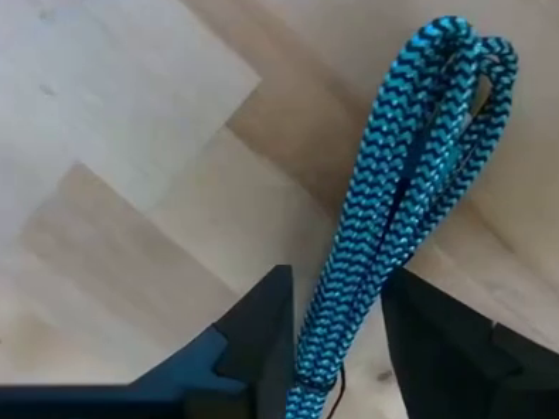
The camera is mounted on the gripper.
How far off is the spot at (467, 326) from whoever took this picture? ~7.4cm
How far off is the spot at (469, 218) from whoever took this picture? ~10.5cm
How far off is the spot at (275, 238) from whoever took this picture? ~11.2cm
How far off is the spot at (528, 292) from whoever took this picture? ~10.9cm
